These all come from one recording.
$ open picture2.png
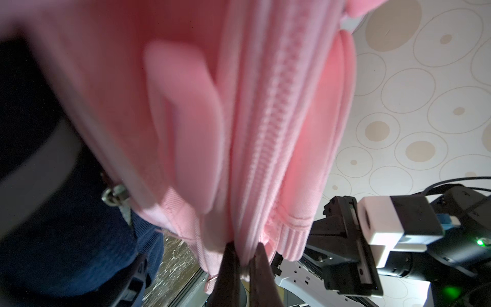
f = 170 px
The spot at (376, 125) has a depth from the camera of 20.0 inches.
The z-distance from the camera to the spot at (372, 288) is 6.7 inches.
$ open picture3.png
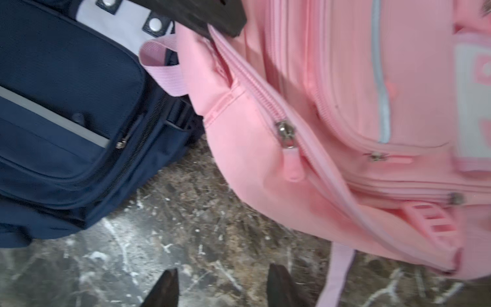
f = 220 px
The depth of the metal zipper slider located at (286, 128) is 5.1 inches.
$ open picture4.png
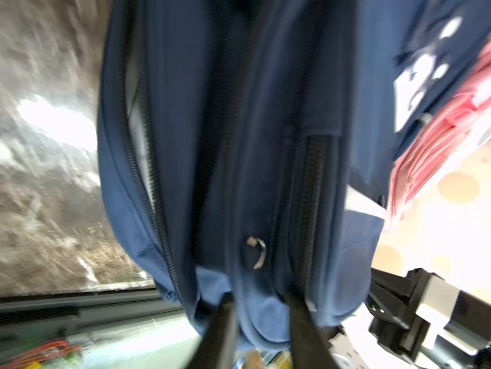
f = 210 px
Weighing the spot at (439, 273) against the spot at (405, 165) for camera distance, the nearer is the spot at (405, 165).
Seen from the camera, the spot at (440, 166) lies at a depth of 14.2 inches.
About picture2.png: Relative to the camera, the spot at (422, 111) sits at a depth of 17.5 inches.
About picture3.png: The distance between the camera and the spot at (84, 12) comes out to 9.2 inches.
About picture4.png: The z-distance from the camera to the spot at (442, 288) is 8.0 inches.
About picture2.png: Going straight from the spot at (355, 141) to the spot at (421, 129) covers 5.9 inches.
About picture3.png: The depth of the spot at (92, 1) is 9.2 inches.
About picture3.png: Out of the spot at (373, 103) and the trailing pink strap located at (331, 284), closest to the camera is the spot at (373, 103).
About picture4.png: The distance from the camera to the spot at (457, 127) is 13.4 inches.
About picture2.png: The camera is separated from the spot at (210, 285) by 15.8 inches.
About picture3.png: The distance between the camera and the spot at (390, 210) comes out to 7.8 inches.
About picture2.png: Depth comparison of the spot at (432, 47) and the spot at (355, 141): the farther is the spot at (355, 141).
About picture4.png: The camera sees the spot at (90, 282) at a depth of 7.7 inches.
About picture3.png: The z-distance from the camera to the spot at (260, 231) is 10.7 inches.
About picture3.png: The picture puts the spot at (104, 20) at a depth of 9.3 inches.
